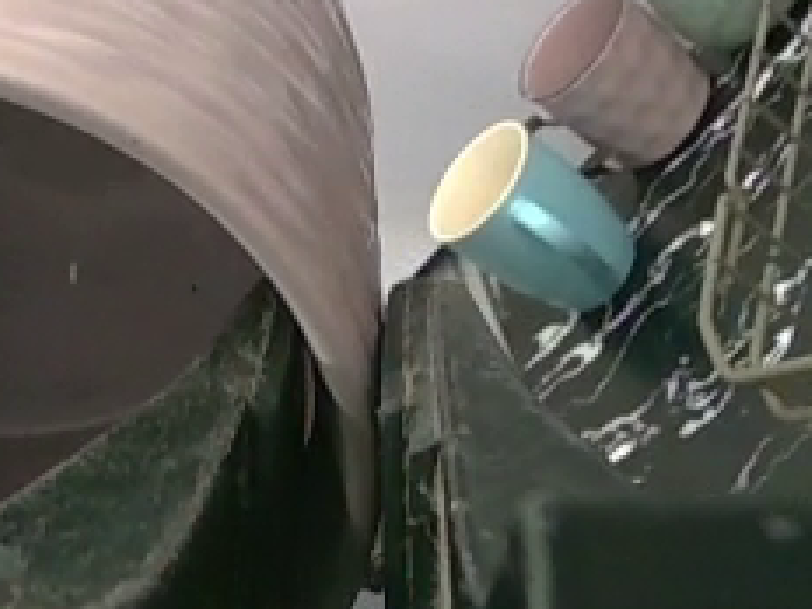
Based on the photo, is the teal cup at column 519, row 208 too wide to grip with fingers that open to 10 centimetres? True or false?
false
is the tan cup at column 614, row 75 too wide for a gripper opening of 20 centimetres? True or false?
false
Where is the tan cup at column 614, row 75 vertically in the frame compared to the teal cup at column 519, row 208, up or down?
up
